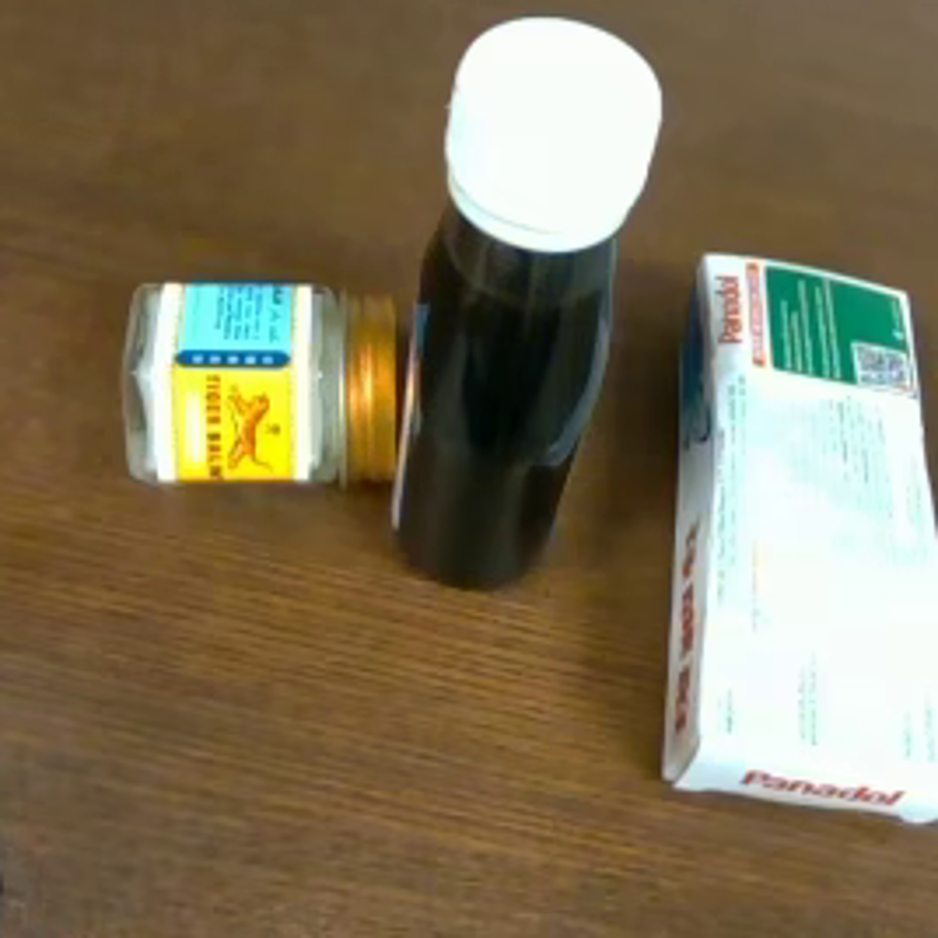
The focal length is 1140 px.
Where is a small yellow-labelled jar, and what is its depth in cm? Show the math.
Location: (257, 358)
Edge pixels: (260, 285), (260, 481)
Span in the image = 481 - 285 = 196 px
Real span ~ 3.8 cm
Depth = focal length * real span / span in the image = 1140 * 3.8 / 196 = 22.1 cm
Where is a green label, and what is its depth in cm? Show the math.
Location: (834, 320)
Edge pixels: (769, 316), (913, 345)
Span in the image = sqrt((913 - 769)**2 + (345 - 316)**2) = 147 px
Real span ~ 3.5 cm
Depth = focal length * real span / span in the image = 1140 * 3.5 / 147 = 27.1 cm
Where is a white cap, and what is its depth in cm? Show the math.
Location: (554, 110)
Edge pixels: (533, 250), (571, 22)
Span in the image = sqrt((571 - 533)**2 + (250 - 22)**2) = 231 px
Real span ~ 3.4 cm
Depth = focal length * real span / span in the image = 1140 * 3.4 / 231 = 16.8 cm
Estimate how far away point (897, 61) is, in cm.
38.4
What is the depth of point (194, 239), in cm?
28.0
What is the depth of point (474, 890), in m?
0.200
